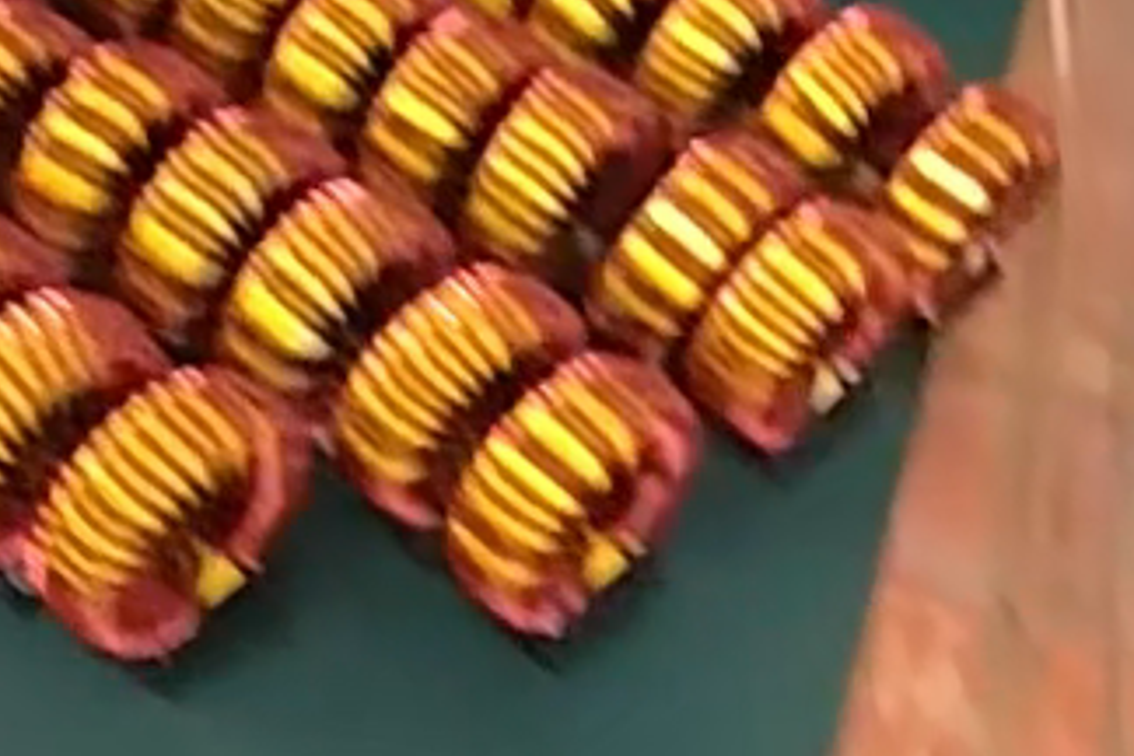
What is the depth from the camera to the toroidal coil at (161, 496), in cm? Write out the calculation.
Edge pixels: (255, 392), (74, 635)
Actual size parallel to the image plane ≈ 5.3 cm
Size in pixels = √((255 − 74)² + (635 − 392)²) = 303 px
Focal length ≈ 2010 px
Depth = focal length × actual size / size in pixels = 2010 × 5.3 / 303 = 35.2 cm
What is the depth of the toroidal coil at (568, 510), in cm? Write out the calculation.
Edge pixels: (465, 593), (674, 386)
Actual size parallel to the image plane ≈ 5.3 cm
Size in pixels = √((674 − 465)² + (593 − 386)²) = 294 px
Depth = focal length × actual size / size in pixels = 2010 × 5.3 / 294 = 36.2 cm
